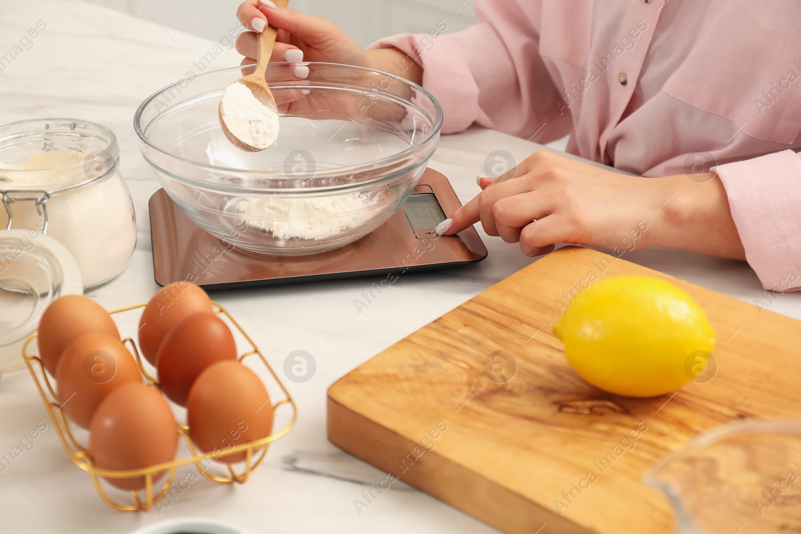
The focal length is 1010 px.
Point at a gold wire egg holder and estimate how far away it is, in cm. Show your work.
Pixel: (183, 432)
Opposite edges: (54, 424), (282, 436)
Size in pixels = sqrt((282 - 54)^2 + (436 - 424)^2) = 228 px
Physical size ≈ 11.4 cm
Distance from the camera = focal length * physical size / size in pixels = 1010 * 11.4 / 228 = 50.5 cm
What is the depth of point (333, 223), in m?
0.65
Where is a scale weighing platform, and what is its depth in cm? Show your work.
Pixel: (338, 262)
Opposite edges: (153, 257), (477, 233)
Size in pixels = sqrt((477 - 153)^2 + (257 - 233)^2) = 325 px
Physical size ≈ 21.6 cm
Distance from the camera = focal length * physical size / size in pixels = 1010 * 21.6 / 325 = 67.1 cm
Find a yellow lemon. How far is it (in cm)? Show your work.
Pixel: (635, 336)
Opposite edges: (553, 329), (714, 342)
Size in pixels = sqrt((714 - 553)^2 + (342 - 329)^2) = 162 px
Physical size ≈ 8.5 cm
Distance from the camera = focal length * physical size / size in pixels = 1010 * 8.5 / 162 = 53.0 cm
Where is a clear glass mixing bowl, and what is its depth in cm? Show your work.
Pixel: (307, 161)
Opposite edges: (150, 163), (436, 144)
Size in pixels = sqrt((436 - 150)^2 + (163 - 144)^2) = 287 px
Physical size ≈ 20.7 cm
Distance from the camera = focal length * physical size / size in pixels = 1010 * 20.7 / 287 = 72.8 cm
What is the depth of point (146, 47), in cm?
102.7
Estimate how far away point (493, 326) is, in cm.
59.4
